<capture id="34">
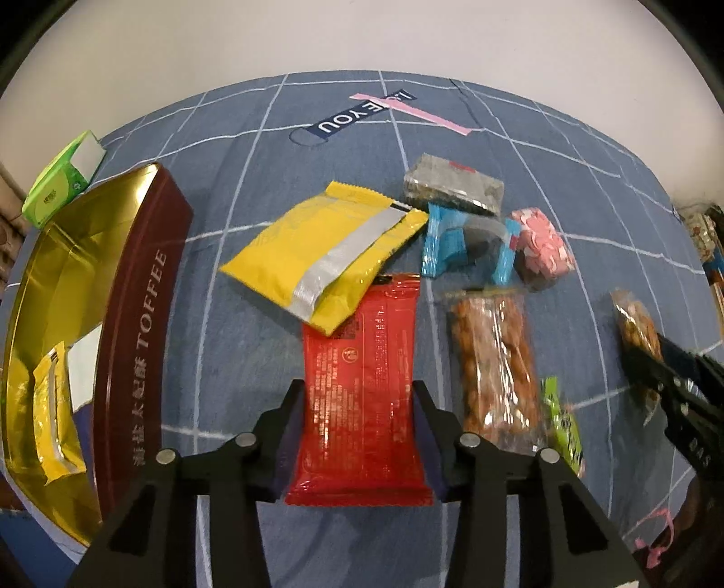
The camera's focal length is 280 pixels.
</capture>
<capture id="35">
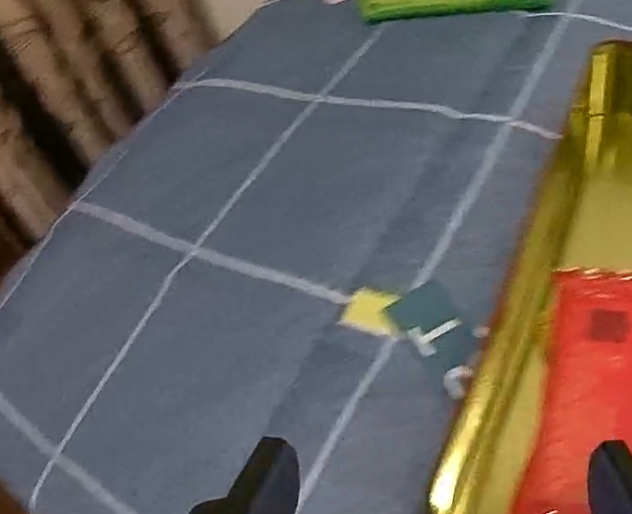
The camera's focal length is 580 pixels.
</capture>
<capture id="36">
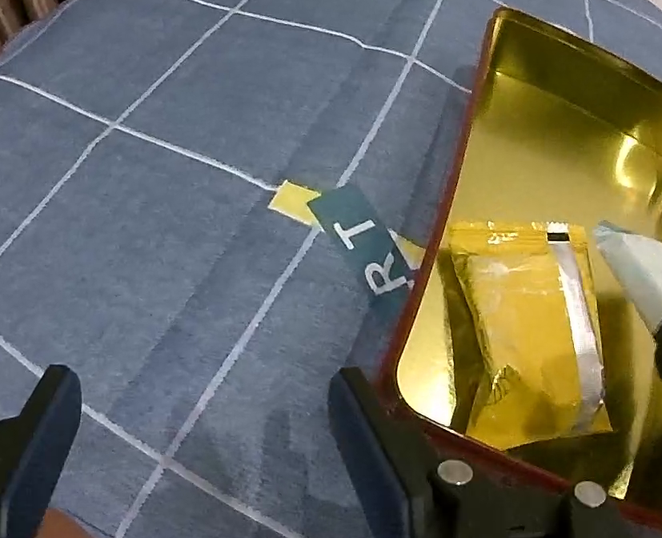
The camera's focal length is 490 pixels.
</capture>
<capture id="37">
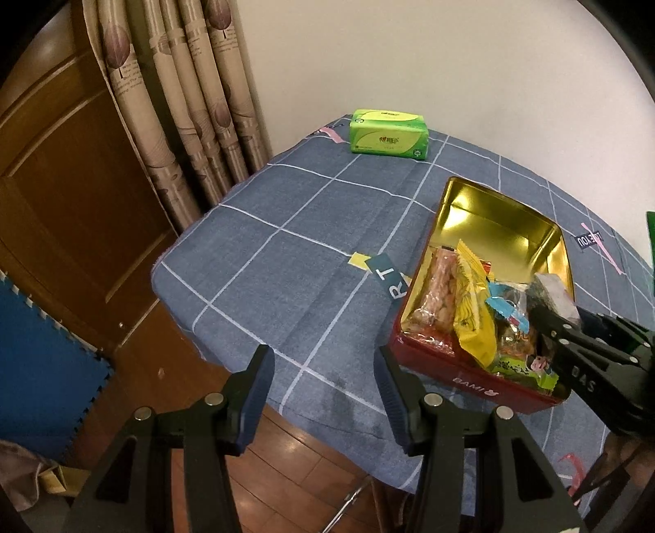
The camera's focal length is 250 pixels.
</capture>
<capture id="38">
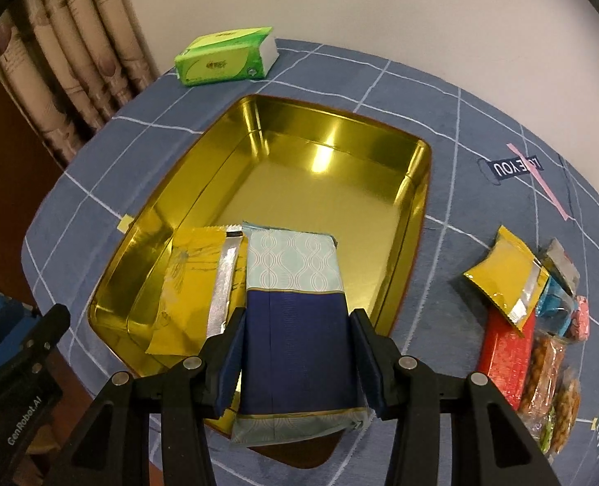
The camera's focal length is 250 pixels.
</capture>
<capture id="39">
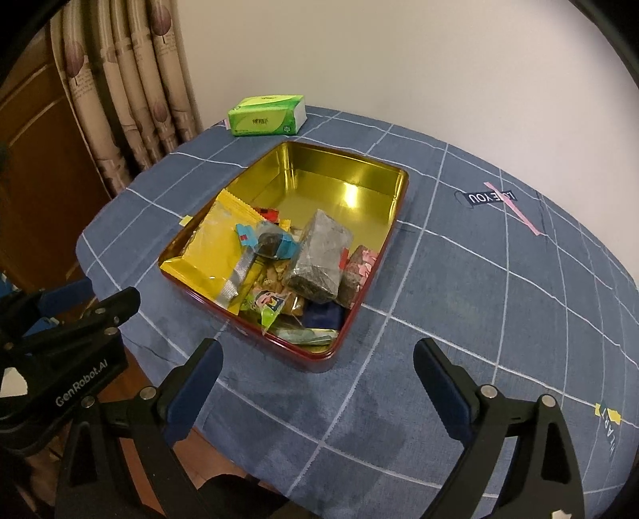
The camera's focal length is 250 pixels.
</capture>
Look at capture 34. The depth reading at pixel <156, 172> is 123 millimeters.
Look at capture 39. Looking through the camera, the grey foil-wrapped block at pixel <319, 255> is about 171 millimeters away.
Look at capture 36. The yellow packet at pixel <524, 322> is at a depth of 184 millimeters.
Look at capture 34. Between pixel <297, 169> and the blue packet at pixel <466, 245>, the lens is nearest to the blue packet at pixel <466, 245>.
